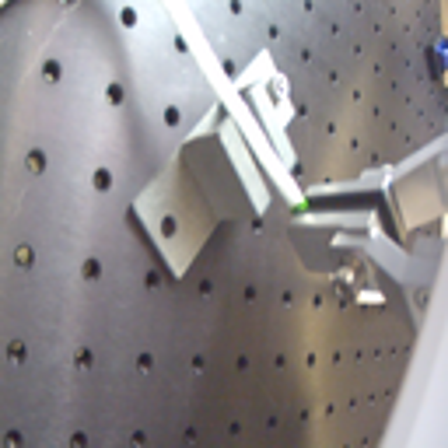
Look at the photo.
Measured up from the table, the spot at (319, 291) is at 0 millimetres.
